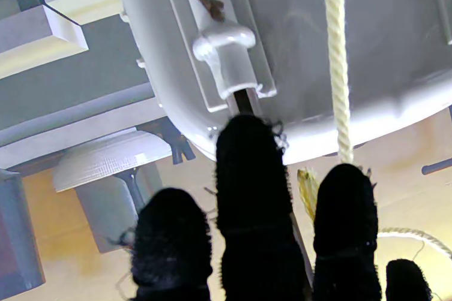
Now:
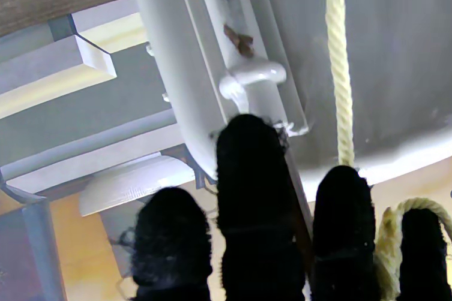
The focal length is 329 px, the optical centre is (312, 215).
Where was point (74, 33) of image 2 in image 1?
[42, 3]
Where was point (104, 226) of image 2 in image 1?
[80, 202]
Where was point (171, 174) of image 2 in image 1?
[148, 150]
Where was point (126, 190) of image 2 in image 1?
[102, 165]
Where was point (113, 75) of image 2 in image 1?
[84, 47]
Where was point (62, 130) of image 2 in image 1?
[32, 104]
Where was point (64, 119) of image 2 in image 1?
[34, 92]
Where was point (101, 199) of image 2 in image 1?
[76, 175]
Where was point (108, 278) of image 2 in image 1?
[85, 254]
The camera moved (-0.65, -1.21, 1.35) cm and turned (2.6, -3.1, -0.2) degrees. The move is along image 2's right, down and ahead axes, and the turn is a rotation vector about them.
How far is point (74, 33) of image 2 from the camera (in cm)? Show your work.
In image 1: (42, 3)
Lens distortion: too large to triangulate
Depth ≈ 40.7 cm
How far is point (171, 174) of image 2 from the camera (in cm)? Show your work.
In image 1: (148, 150)
Lens distortion: small
Without the rotation = (148, 150) rotated by (-2.6, 3.1, 0.2) degrees = (171, 166)
Shift in y = 166 - 174 = -8 px, too small to triangulate
Depth ≈ 42.0 cm
